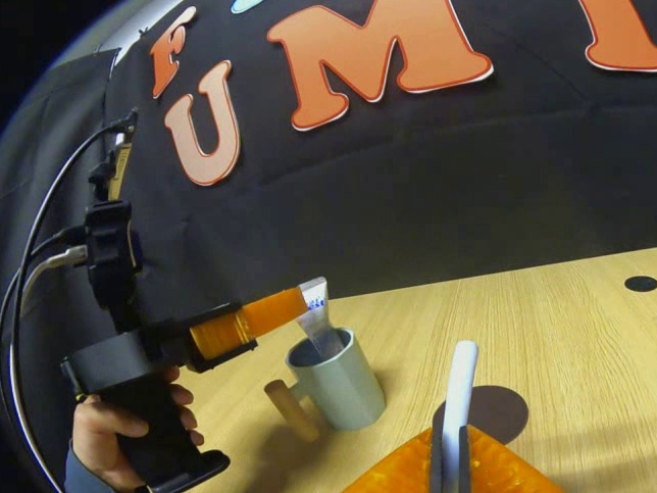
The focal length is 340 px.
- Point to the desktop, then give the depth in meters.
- [656, 403], 0.129 meters
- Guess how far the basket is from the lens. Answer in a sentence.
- No basket in view, so I can't say.
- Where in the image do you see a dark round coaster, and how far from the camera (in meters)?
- [498, 411], 0.224 meters
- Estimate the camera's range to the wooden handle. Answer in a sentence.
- I'd estimate 0.278 meters.
